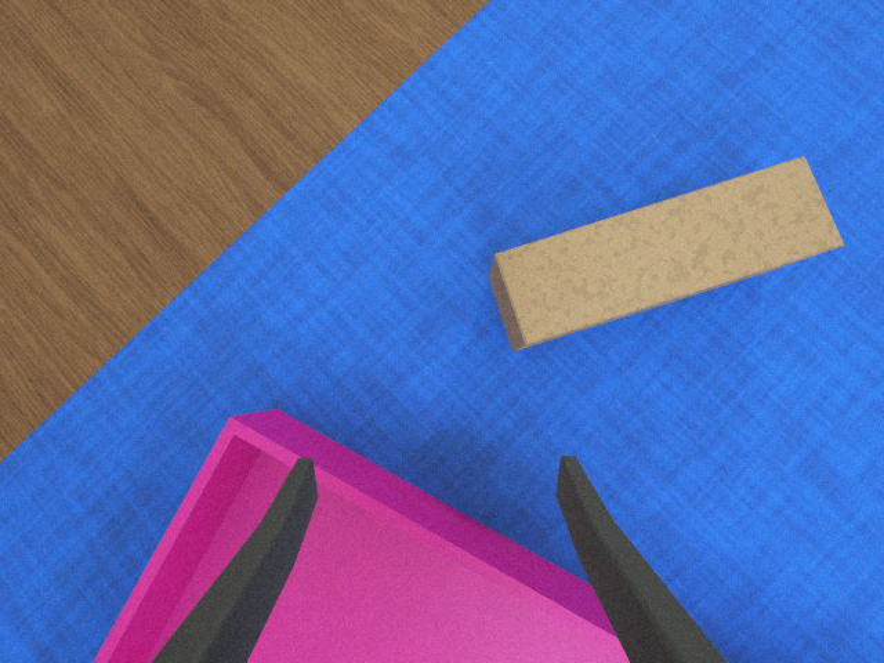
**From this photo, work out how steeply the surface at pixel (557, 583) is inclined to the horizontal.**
90°

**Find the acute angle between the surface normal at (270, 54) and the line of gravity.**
0°

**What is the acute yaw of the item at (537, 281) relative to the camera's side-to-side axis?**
17°

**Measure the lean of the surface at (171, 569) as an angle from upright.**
0°

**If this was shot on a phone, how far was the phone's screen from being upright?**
83°

